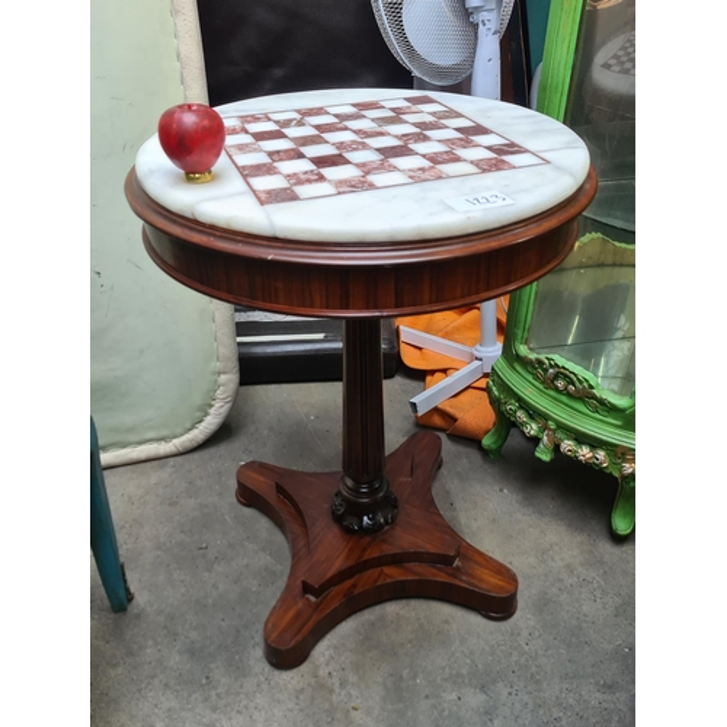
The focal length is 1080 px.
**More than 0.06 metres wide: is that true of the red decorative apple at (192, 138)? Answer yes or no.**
Yes

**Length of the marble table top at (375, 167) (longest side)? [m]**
~0.60 metres

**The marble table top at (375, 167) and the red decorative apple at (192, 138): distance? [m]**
~0.25 metres

